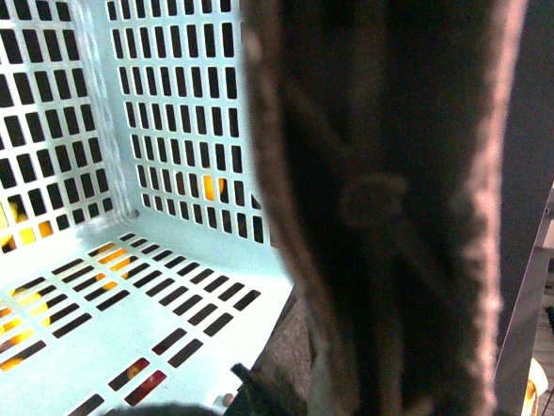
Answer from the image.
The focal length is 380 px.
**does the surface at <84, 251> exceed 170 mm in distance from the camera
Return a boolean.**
True

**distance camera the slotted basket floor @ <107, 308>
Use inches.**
10.3 in.

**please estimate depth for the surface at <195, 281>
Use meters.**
0.281 m.

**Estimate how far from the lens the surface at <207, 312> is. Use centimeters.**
25.7 cm.

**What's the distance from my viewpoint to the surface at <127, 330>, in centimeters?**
24.5 cm.

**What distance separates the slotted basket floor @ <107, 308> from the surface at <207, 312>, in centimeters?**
7.0 cm.

